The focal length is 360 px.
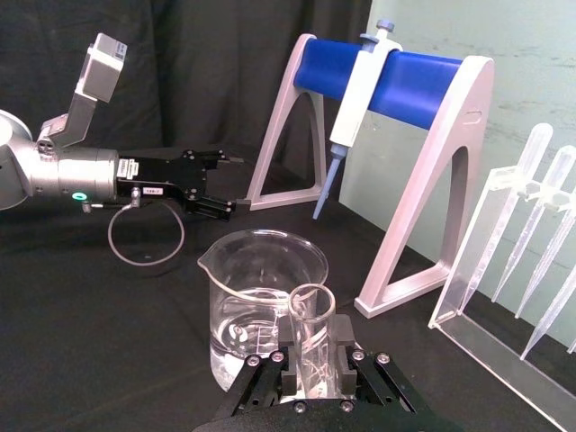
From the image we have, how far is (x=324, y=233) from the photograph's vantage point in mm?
555

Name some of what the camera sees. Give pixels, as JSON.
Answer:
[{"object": "beaker", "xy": [261, 301]}, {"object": "test tube", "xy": [312, 337]}]

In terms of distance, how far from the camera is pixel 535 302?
0.674 m

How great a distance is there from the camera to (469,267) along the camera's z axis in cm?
35.6

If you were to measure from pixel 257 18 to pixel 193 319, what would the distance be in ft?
2.218

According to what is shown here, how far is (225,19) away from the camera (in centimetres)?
75.0

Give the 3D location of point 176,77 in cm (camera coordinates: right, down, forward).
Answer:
(-24.0, -30.2, 76.7)

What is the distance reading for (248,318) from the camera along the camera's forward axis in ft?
0.786

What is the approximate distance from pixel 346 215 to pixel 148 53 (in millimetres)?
505

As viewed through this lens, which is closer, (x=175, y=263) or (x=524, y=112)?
(x=175, y=263)

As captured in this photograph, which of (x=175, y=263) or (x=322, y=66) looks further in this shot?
(x=322, y=66)

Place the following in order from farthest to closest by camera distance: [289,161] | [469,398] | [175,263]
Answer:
1. [289,161]
2. [175,263]
3. [469,398]

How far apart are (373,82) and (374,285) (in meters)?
0.224

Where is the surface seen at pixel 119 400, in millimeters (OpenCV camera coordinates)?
(-135, 148, 283)

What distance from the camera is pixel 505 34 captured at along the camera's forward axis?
0.633m

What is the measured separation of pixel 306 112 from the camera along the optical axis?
2.967ft

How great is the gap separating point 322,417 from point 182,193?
13.10 inches

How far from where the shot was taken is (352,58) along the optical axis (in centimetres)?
43.3
